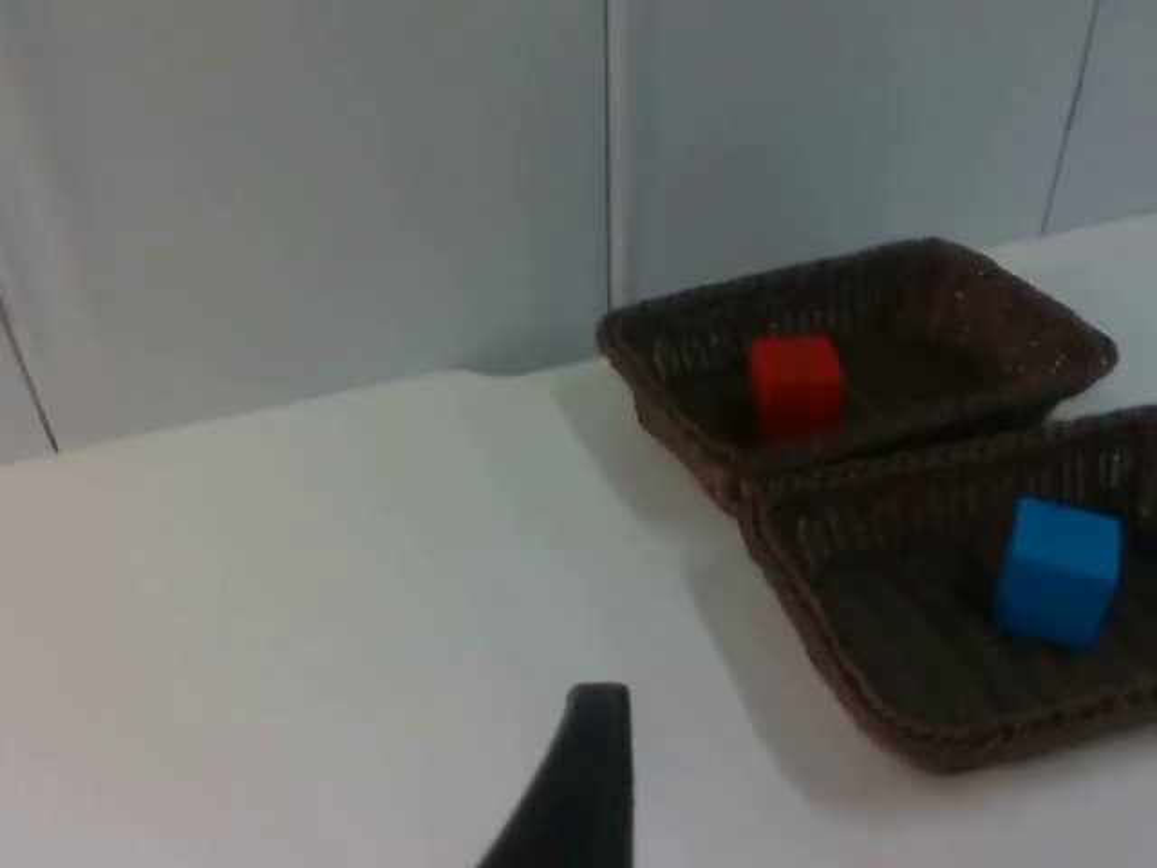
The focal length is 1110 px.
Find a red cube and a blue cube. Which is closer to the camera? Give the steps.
Red cube: pixel (796, 384), depth: about 66.9 cm
Blue cube: pixel (1060, 572), depth: about 54.3 cm
Compare the depths: 54.3 < 66.9
Answer: blue cube
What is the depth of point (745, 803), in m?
0.514
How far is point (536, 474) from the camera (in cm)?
71.6
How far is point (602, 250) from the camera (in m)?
0.807
